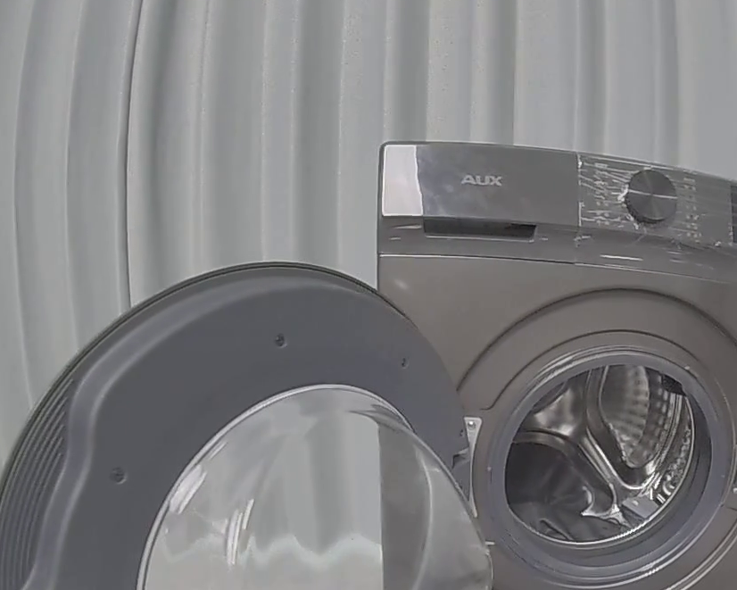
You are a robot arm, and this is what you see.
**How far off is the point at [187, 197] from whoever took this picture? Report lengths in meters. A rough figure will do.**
Approx. 1.10 meters

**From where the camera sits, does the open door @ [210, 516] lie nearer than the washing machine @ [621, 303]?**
Yep

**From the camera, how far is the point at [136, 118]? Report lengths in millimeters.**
Approx. 1076 millimeters

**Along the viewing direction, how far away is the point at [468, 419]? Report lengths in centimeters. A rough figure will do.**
Approx. 53 centimeters

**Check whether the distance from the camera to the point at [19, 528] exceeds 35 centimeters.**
Nope

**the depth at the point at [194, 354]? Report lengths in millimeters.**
Approx. 265 millimeters

